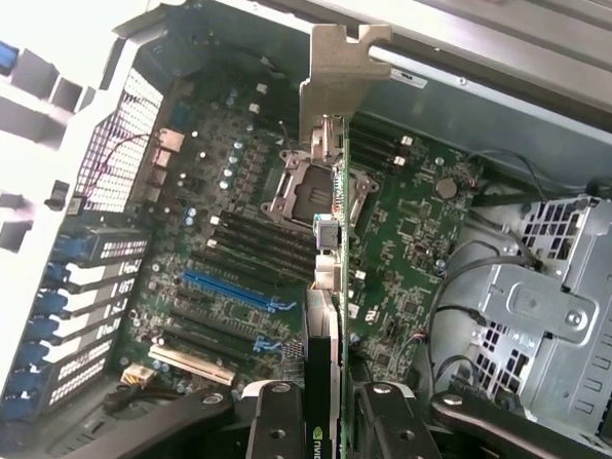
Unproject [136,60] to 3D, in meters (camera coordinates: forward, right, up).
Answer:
(0.275, -0.116, 0.116)

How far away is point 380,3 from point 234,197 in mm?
256

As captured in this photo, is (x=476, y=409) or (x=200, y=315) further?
(x=200, y=315)

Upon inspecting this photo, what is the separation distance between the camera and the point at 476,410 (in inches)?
3.68

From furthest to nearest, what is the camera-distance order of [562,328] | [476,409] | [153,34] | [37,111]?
[37,111] → [562,328] → [153,34] → [476,409]

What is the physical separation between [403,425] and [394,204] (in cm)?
32.8

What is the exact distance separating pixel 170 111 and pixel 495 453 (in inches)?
14.95

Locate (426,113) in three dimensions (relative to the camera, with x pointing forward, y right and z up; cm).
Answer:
(34.2, 10.2, 9.8)

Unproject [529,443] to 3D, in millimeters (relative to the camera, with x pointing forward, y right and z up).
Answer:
(81, 46, -44)

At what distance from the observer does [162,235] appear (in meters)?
0.401

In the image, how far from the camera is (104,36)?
10.50 inches

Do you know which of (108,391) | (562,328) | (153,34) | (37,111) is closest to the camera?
(153,34)

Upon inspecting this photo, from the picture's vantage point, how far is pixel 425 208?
400 millimetres

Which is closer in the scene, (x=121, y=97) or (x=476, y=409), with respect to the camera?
(x=476, y=409)

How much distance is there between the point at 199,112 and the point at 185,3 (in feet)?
0.479

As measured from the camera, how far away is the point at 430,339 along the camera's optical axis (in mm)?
390

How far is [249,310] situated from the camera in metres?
0.401

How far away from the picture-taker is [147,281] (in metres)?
0.402

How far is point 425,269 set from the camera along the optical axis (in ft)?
1.314

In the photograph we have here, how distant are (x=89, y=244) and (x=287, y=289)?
7.10 inches

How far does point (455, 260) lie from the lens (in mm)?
405

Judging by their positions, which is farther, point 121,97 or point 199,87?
point 199,87

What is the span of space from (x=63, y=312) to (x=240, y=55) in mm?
254
